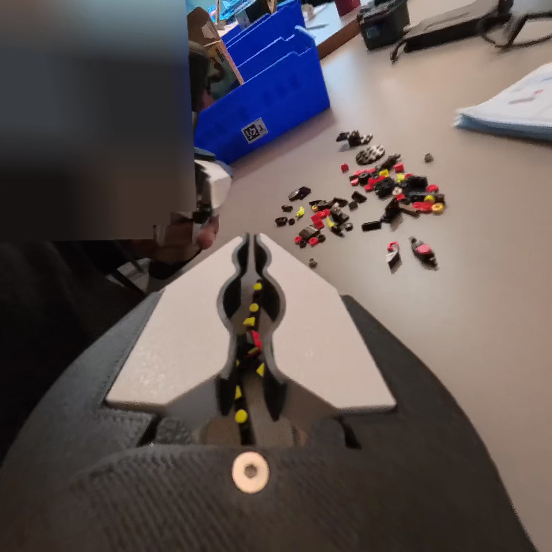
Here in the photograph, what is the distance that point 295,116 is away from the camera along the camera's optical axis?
1.682ft

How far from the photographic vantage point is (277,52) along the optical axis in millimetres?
607

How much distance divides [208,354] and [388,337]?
47 millimetres

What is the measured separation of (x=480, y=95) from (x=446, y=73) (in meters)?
0.09

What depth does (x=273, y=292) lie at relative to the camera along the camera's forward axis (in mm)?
99

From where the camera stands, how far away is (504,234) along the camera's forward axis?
0.22 m

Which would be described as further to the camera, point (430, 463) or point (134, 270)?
point (134, 270)

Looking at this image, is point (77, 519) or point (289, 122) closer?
point (77, 519)

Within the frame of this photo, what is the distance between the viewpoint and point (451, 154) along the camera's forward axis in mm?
293

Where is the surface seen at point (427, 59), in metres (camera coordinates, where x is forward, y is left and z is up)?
(0.451, -0.219, 0.319)

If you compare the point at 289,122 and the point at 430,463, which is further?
the point at 289,122

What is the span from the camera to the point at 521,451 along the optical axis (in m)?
0.15

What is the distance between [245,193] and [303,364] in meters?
0.40

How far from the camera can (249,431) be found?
20.0cm

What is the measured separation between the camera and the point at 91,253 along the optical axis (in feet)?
1.17

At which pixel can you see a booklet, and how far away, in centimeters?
[548, 108], 25.5 centimeters

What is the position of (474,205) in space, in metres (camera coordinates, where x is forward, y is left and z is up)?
(0.244, -0.151, 0.055)

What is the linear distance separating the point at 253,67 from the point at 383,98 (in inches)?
13.01
